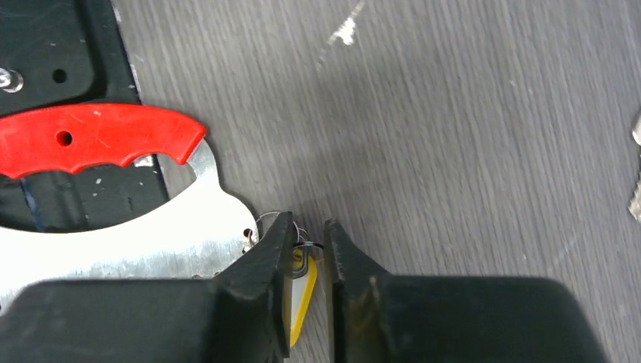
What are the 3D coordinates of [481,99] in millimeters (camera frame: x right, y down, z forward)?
(75, -39, 148)

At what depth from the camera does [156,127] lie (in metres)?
0.145

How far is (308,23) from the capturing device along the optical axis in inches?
5.77

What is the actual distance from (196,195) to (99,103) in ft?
0.191

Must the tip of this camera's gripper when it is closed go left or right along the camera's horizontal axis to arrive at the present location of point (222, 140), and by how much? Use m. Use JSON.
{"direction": "left", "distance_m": 0.040}

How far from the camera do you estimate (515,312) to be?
32 mm

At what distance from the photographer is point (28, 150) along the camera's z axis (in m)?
0.144

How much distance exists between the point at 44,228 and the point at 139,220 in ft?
0.147

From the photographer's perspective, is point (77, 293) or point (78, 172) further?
point (78, 172)

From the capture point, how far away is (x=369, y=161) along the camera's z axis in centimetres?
15.1

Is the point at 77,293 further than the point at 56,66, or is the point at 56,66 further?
the point at 56,66

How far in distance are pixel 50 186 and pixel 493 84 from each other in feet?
0.689

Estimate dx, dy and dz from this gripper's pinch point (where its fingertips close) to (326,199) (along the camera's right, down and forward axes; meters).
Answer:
(0.007, -0.012, 0.003)

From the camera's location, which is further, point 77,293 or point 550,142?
point 550,142

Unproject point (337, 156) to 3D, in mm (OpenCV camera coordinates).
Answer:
(10, -13, 151)

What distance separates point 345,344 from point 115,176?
0.139 meters

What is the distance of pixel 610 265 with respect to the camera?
153 millimetres

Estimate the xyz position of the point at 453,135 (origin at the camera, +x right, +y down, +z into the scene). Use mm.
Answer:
(63, -23, 150)

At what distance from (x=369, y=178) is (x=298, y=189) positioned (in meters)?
0.033

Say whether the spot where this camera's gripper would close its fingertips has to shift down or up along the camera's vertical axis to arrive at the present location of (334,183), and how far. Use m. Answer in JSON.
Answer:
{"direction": "up", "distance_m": 0.019}

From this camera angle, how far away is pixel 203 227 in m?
0.154

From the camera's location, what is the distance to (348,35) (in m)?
0.147

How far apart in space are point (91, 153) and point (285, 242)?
0.102m

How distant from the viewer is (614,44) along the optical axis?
14.6cm

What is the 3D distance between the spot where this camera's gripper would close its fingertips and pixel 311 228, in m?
0.005
